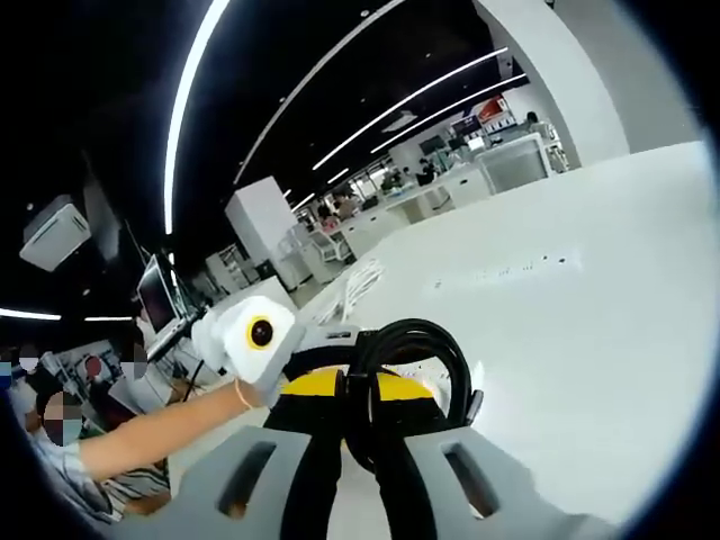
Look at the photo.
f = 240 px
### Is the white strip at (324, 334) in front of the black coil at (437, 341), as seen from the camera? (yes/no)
No

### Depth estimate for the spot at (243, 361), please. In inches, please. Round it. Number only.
7

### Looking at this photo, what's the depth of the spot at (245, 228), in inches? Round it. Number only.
177

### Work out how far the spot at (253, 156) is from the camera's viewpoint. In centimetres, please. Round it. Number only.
350

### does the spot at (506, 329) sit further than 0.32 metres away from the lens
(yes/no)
No

